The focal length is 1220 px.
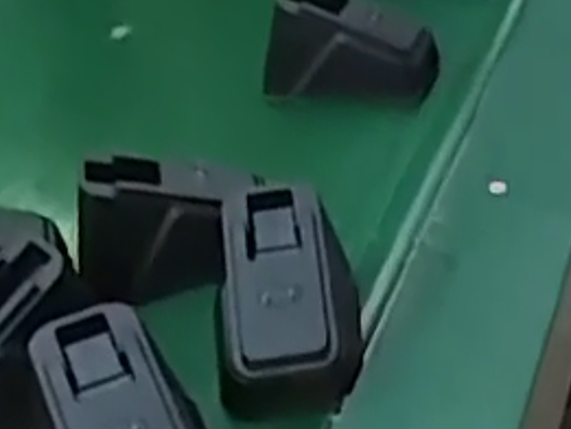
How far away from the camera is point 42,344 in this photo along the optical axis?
339mm

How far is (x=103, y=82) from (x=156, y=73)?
0.072 meters

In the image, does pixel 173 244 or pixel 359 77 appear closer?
pixel 173 244

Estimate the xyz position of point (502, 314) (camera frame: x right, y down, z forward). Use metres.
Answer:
(0.070, 0.032, 0.393)

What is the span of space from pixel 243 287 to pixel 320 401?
40mm

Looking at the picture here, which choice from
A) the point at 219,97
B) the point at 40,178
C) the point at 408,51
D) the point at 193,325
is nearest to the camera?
the point at 193,325

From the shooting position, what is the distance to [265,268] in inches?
14.50

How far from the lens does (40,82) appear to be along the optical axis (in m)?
1.376

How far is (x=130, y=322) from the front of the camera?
341mm

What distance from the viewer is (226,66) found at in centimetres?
125.3

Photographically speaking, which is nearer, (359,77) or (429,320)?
(429,320)

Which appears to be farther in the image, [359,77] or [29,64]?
[29,64]

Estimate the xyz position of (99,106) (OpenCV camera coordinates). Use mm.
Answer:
(-203, -119, 1374)

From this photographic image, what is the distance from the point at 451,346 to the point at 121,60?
38.21 inches

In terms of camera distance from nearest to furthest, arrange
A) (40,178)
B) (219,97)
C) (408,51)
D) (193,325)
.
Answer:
(193,325)
(408,51)
(219,97)
(40,178)

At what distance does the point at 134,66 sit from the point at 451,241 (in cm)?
94.2

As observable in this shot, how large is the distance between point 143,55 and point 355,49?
2.693 ft

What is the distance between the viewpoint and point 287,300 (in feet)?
1.180

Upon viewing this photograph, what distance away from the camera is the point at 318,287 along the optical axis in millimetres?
361

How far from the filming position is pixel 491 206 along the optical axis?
421 mm

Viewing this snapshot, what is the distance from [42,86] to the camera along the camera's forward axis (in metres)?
1.379

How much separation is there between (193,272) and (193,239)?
0.038 ft

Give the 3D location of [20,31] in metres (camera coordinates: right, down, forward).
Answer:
(-0.278, -0.193, 1.329)
